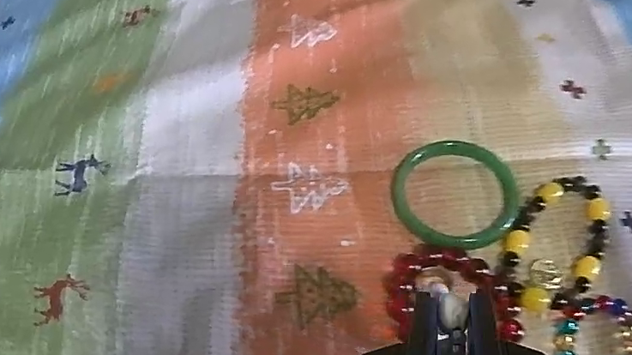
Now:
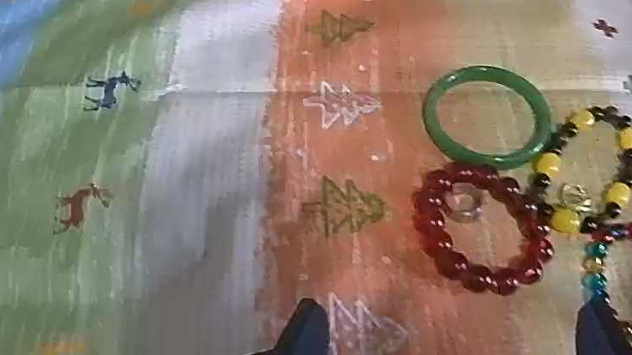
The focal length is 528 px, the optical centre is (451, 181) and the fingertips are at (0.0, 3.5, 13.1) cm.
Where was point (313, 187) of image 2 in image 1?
[285, 276]
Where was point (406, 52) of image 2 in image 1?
[374, 127]
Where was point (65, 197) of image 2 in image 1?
[43, 288]
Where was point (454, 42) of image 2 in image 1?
[421, 114]
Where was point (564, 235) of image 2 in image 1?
[534, 313]
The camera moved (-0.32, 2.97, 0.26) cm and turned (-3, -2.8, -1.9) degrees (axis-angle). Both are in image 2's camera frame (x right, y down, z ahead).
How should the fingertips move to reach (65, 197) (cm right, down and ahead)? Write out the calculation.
In image 1: (43, 288)
Lens distortion: too large to triangulate
Depth by eye ~ 22.3 cm
Right of the camera ~ -20.3 cm
Down from the camera ~ 0.9 cm
Offset = (right, down, depth) - fingertips = (-20.3, 0.9, 22.3) - (0.0, 3.5, 13.1) = (-20.3, -2.6, 9.2) cm
If I closed now, would that point be between the fingertips? no
